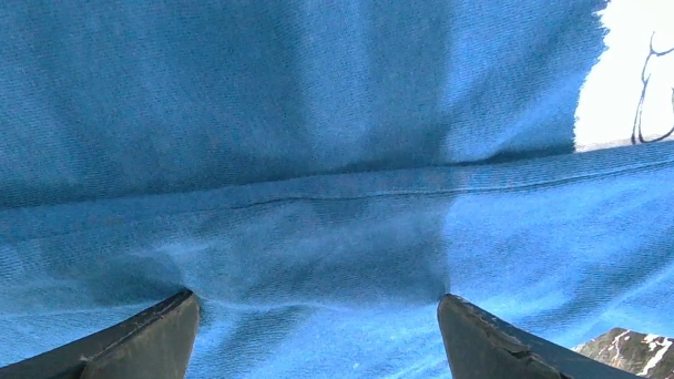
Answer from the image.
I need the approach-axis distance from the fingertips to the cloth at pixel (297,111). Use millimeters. 19 millimeters
